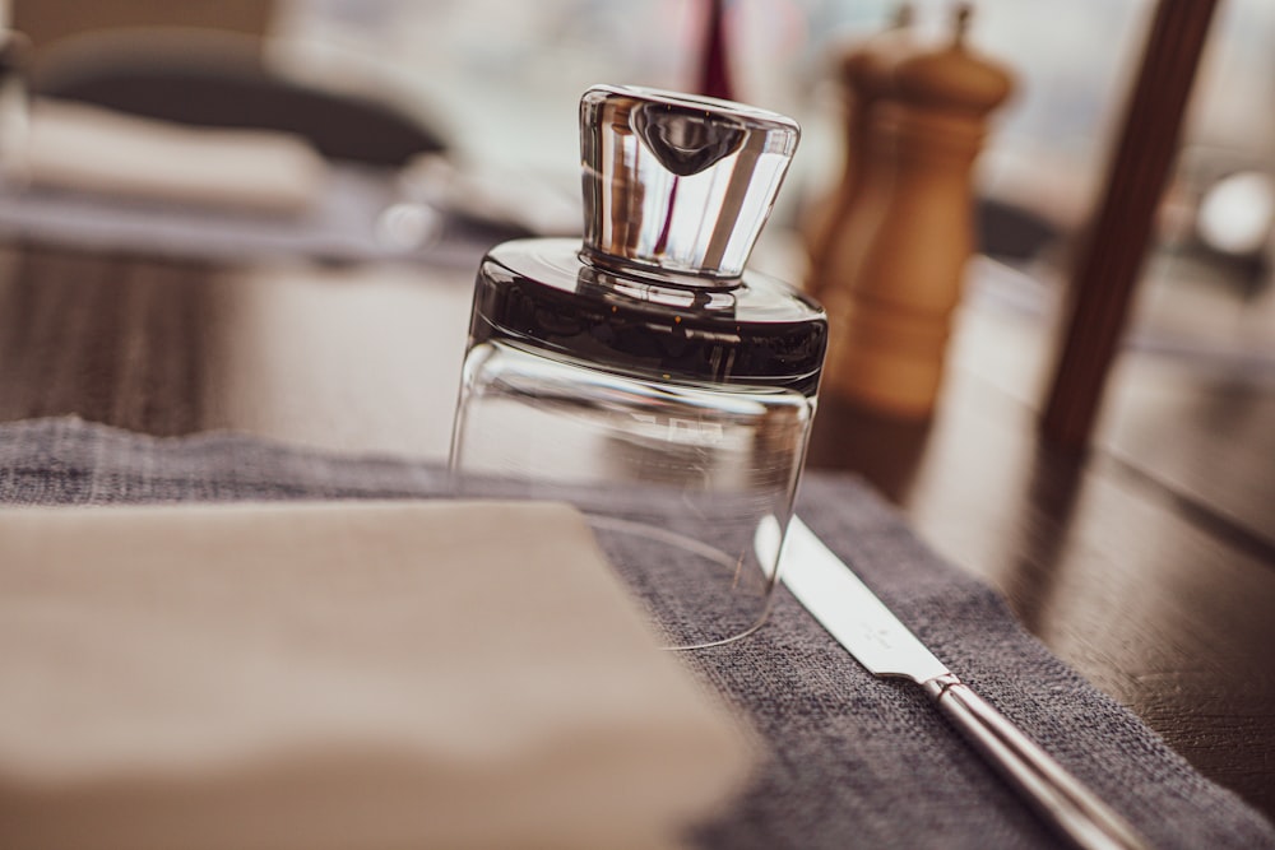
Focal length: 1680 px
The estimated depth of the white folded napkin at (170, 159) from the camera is 1.066 metres.
